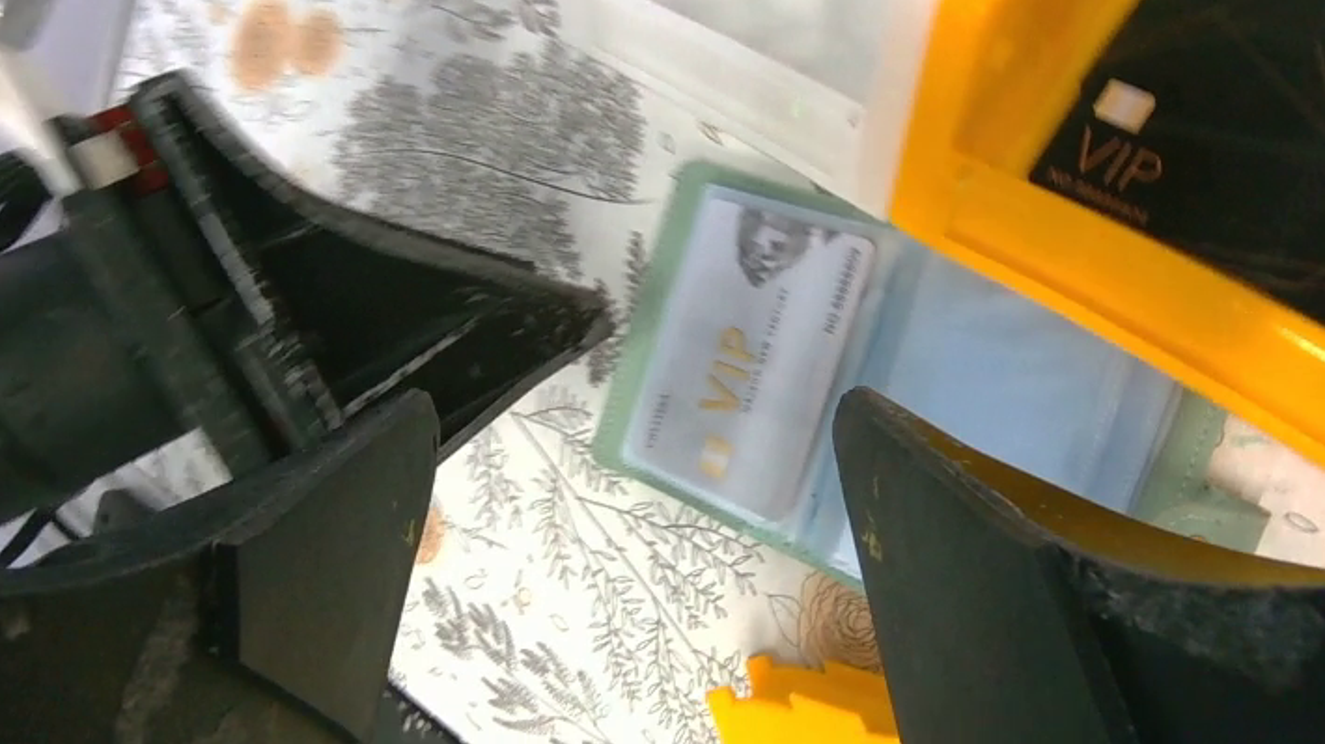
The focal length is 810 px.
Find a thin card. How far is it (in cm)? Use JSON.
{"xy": [771, 280], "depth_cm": 24.2}
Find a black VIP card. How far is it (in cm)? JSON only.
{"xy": [1238, 140], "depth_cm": 18.6}
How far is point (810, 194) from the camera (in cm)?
24.1
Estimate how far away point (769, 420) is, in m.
0.241
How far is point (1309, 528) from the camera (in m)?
0.181
